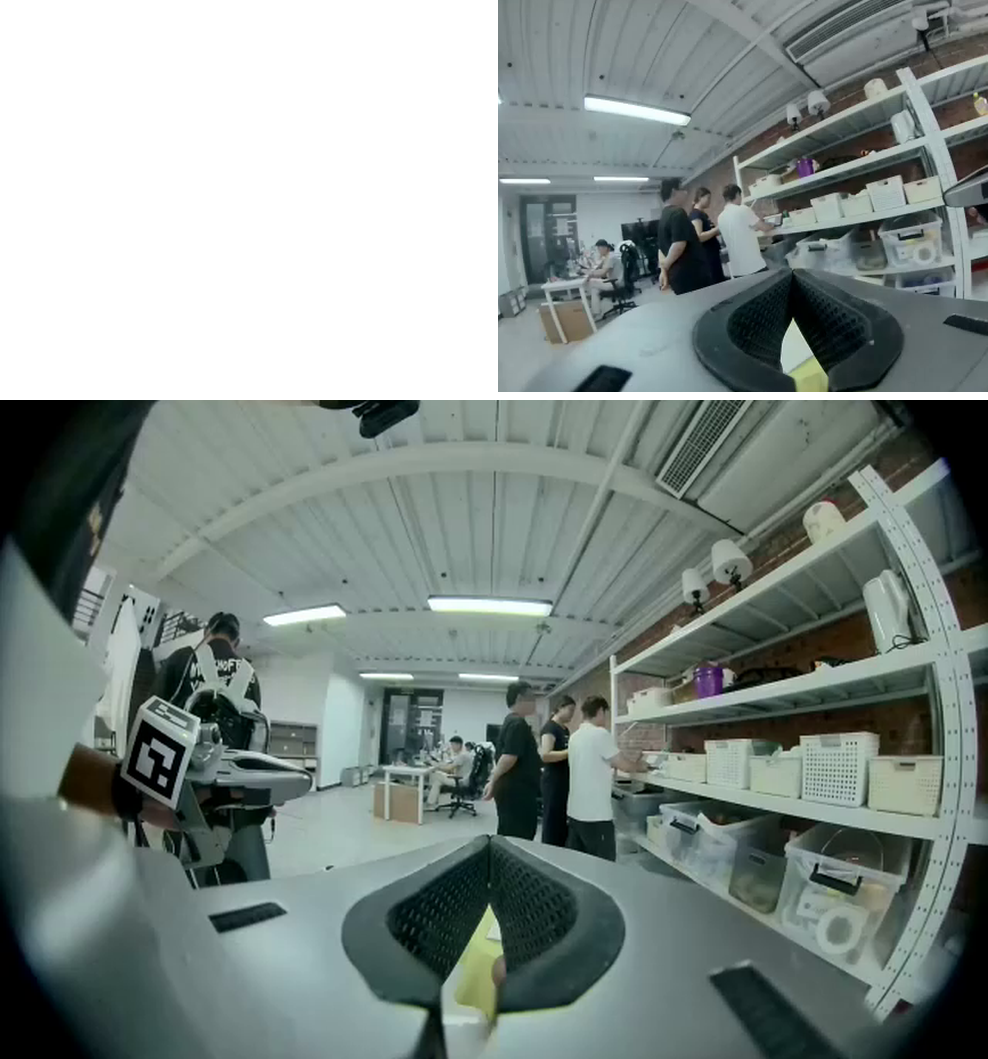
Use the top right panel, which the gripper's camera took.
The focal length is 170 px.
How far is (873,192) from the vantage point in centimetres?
99.6

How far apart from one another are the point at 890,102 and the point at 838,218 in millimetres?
1088

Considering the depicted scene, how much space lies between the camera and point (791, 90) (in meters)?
2.26

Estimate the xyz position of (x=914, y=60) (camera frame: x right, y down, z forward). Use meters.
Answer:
(1.780, -1.517, 0.946)

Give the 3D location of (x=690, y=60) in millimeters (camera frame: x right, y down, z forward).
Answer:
(-667, -1462, 1634)

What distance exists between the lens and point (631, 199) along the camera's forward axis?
5.33 metres

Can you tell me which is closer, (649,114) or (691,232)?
(691,232)

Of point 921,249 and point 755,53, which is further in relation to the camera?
point 755,53

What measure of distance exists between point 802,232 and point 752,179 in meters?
1.46

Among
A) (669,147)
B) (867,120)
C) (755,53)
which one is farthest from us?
(669,147)

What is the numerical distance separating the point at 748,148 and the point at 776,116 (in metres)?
0.87

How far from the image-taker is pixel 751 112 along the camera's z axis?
2.79 meters

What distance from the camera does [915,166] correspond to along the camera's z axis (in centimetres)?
114.0

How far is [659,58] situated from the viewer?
5.015ft

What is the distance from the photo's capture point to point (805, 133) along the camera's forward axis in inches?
56.01

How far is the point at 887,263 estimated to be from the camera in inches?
36.55

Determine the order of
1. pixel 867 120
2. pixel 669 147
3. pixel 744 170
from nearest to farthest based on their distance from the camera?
pixel 867 120 → pixel 744 170 → pixel 669 147

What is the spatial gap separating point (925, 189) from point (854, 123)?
0.92 meters

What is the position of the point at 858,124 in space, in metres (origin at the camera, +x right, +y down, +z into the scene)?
(1.107, -0.709, 1.348)

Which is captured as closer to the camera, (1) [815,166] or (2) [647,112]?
(1) [815,166]

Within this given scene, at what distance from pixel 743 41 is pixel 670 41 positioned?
2.420 feet

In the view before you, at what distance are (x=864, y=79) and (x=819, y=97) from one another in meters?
0.84

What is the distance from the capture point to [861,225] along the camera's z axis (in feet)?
4.76
